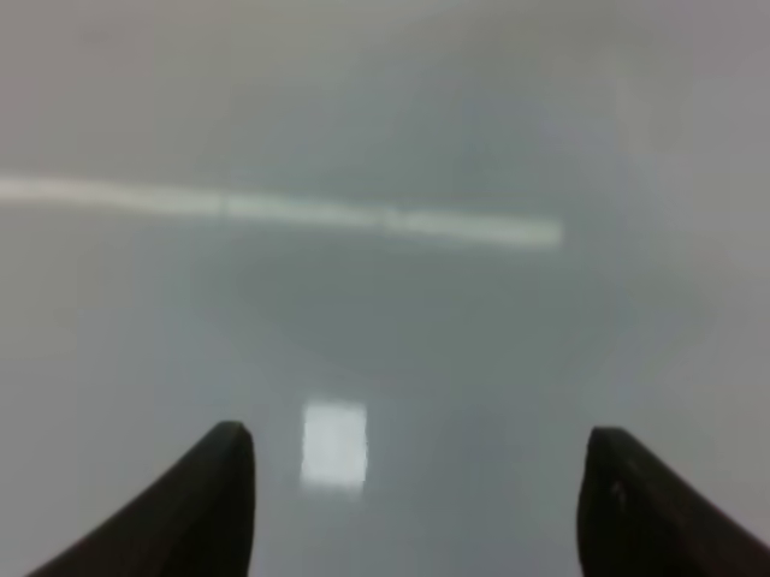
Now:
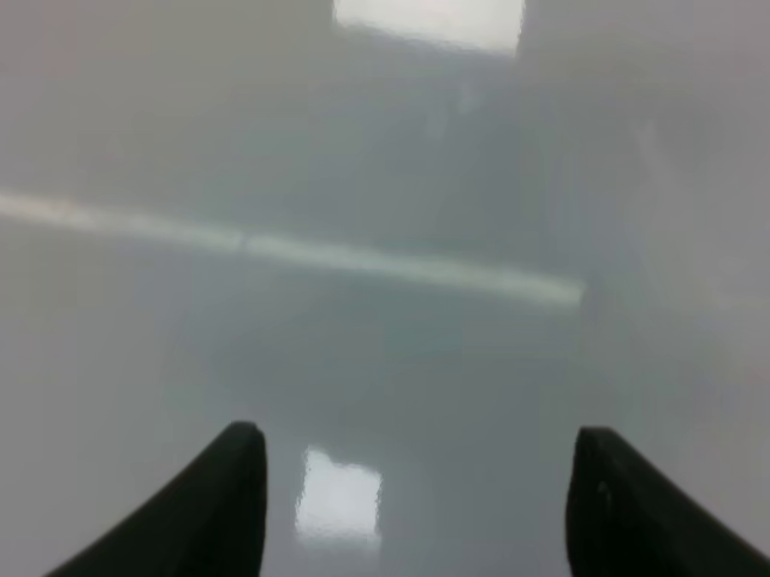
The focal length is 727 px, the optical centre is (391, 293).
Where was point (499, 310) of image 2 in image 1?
[455, 406]
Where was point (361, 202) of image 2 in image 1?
[310, 315]
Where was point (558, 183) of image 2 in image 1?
[502, 281]
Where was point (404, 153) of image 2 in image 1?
[347, 264]
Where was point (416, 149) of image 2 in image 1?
[359, 260]
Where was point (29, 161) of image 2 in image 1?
out of view
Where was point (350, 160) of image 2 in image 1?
[294, 276]
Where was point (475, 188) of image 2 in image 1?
[421, 292]
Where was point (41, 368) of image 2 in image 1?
[18, 498]
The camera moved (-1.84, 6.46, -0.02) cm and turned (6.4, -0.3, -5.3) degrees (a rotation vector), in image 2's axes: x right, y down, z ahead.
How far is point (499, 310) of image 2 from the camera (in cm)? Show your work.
In image 1: (455, 406)
Lens distortion: small
Corrected for the turn = (455, 406) rotated by (-6.4, 0.3, 5.3) degrees = (446, 497)
Disparity in y = 497 - 310 = 187 px
Pixels from centre = 497 - 293 = 204 px
Depth = (focal length * move down - pixels from centre * move ahead) / disparity = (727 * 6.46 - 204 * (-0.02)) / 187 = (4696.42 - (-4.08)) / 187 = 4700.5 / 187 = 25.1 cm
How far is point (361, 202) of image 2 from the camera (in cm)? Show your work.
In image 1: (310, 315)
Lens distortion: small
Corrected for the turn = (310, 315) rotated by (-6.4, 0.3, 5.3) degrees = (308, 389)
Disparity in y = 389 - 202 = 187 px
Pixels from centre = 389 - 293 = 96 px
Depth = (focal length * move down - pixels from centre * move ahead) / disparity = (727 * 6.46 - 96 * (-0.02)) / 187 = (4696.42 - (-1.92)) / 187 = 4698.34 / 187 = 25.1 cm
